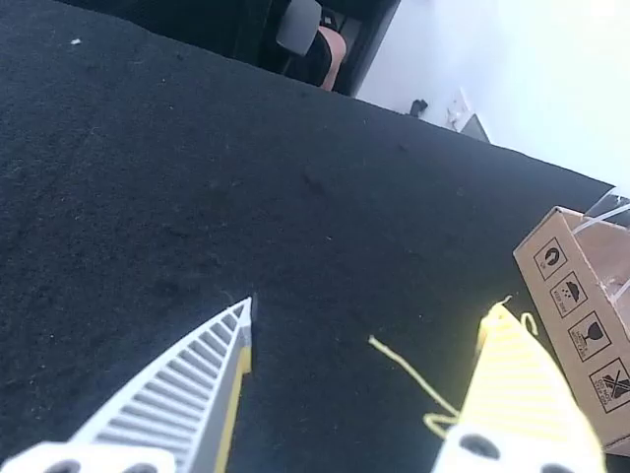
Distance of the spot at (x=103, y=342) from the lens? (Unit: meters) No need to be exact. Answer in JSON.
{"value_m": 0.21}
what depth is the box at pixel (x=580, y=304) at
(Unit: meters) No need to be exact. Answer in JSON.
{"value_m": 0.29}
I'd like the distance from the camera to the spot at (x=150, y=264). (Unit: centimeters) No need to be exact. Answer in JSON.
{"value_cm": 25}
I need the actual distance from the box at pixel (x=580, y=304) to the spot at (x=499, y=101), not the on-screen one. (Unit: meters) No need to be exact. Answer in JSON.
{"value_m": 1.09}
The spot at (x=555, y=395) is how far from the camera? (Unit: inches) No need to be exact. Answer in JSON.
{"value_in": 3}
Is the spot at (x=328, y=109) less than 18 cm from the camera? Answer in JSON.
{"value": false}
